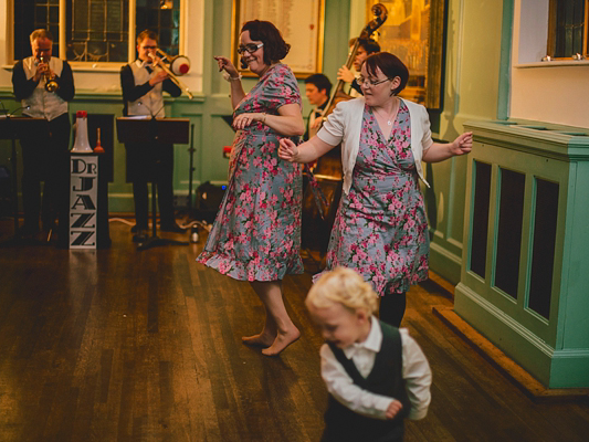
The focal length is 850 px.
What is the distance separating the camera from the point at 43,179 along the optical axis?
7094 millimetres

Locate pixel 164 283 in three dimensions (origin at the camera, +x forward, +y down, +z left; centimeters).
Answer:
(555, 41, 85)

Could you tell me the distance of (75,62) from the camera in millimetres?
8196

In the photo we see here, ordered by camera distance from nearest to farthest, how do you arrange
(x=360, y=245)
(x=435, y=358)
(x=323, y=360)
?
(x=323, y=360) < (x=360, y=245) < (x=435, y=358)

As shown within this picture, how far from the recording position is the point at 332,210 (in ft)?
19.3

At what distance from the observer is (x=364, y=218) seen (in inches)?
134

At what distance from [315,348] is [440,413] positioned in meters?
0.97

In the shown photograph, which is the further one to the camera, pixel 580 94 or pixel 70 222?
pixel 70 222

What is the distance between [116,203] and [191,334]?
13.6ft

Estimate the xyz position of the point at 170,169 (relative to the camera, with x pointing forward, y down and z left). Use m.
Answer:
(7.50, -0.45, 1.09)

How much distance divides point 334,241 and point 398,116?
1.89 feet

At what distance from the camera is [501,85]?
4.65 meters

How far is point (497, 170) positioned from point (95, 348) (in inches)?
84.0

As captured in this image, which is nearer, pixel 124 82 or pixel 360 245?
pixel 360 245

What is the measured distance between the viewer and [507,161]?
4.00 meters

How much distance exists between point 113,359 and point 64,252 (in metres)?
2.66

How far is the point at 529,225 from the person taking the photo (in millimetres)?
3749

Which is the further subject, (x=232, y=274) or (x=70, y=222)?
(x=70, y=222)

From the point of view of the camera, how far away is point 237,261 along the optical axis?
3929mm

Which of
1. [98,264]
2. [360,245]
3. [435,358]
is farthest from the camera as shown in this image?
[98,264]

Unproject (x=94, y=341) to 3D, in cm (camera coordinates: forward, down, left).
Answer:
(425, 60, 100)

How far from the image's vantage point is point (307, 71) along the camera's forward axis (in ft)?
28.0

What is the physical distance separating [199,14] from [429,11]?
3.06m
